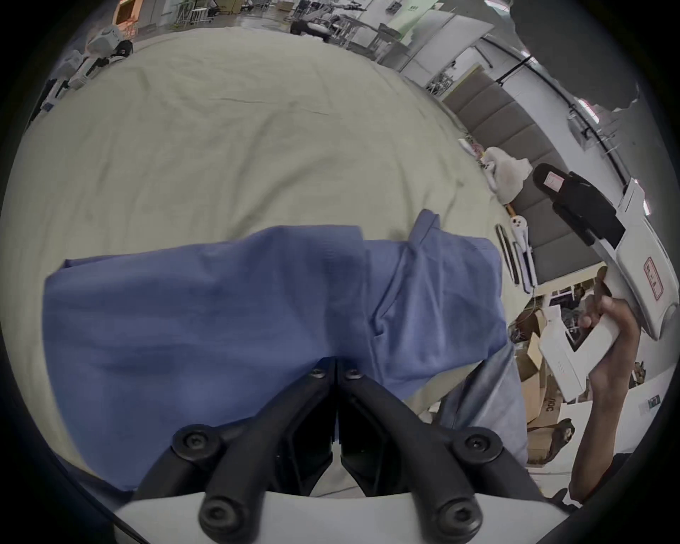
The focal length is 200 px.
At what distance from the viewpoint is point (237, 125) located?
144 millimetres

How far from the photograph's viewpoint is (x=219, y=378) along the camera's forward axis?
0.092 m

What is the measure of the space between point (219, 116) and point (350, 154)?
5.95 inches

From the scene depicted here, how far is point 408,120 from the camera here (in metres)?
0.349

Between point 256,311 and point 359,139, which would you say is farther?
point 359,139

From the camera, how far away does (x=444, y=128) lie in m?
0.498

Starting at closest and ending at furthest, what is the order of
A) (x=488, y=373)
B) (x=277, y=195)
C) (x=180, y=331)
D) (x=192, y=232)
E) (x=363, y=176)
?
(x=180, y=331) → (x=192, y=232) → (x=277, y=195) → (x=363, y=176) → (x=488, y=373)

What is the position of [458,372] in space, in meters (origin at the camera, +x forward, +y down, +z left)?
(0.196, 0.121, -0.142)

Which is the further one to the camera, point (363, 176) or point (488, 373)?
point (488, 373)

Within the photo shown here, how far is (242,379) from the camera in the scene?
9.6 cm

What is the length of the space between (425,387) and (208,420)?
0.634 feet

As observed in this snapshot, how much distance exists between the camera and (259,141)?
5.90 inches

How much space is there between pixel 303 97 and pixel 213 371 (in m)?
0.322

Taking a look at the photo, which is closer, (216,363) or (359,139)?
(216,363)

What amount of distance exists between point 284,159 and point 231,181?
5.3 cm

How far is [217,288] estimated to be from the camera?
98 mm

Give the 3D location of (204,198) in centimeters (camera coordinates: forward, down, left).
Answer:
(11.8, -5.4, 9.9)

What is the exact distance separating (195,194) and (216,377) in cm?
12.5

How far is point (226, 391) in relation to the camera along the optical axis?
3.60 inches

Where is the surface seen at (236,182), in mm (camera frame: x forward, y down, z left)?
(130, -68, 79)

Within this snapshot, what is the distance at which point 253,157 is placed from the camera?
0.468 feet

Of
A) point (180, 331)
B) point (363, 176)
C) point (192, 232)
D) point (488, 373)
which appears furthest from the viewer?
point (488, 373)

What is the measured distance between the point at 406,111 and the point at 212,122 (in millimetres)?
455
